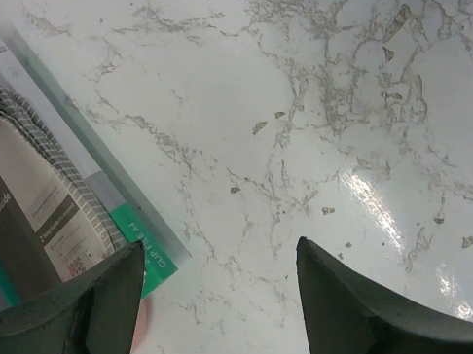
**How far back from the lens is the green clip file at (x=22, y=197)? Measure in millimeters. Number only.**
406

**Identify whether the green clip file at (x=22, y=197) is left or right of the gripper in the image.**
left

